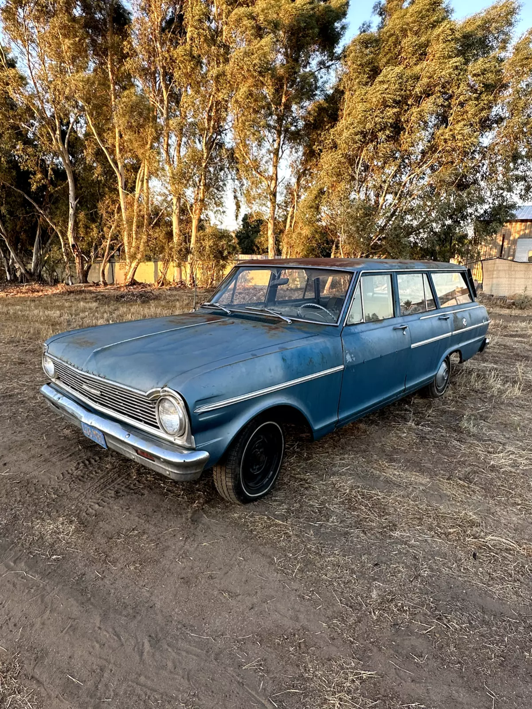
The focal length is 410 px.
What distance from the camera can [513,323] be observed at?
36.4 ft

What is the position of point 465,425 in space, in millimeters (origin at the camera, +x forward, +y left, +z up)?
(4312, -2099, -749)

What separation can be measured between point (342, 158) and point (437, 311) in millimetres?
13326

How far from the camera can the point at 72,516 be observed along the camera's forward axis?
105 inches

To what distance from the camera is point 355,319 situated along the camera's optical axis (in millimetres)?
3432

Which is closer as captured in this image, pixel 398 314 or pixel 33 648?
pixel 33 648

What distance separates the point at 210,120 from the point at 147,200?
14.6ft

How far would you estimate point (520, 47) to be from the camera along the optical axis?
13758 millimetres

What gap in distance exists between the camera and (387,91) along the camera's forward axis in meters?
14.2

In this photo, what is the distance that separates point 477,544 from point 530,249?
2878cm

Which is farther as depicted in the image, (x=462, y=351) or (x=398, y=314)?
(x=462, y=351)

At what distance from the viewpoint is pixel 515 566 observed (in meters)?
2.38

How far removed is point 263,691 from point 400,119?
1742cm

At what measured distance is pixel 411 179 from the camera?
635 inches

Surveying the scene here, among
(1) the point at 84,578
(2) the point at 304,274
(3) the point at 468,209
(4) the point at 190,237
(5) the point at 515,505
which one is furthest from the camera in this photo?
(4) the point at 190,237

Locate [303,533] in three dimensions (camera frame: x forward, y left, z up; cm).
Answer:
(260, -24, -114)

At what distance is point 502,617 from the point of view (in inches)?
80.4

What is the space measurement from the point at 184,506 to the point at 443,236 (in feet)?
52.7

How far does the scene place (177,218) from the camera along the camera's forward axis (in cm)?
1880

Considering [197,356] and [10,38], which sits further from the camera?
[10,38]

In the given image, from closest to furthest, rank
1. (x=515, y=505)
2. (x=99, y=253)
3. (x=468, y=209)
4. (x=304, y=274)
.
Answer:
(x=515, y=505) < (x=304, y=274) < (x=468, y=209) < (x=99, y=253)

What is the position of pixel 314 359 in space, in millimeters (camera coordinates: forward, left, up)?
(2930, -347, -36)

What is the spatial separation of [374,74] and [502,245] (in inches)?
622
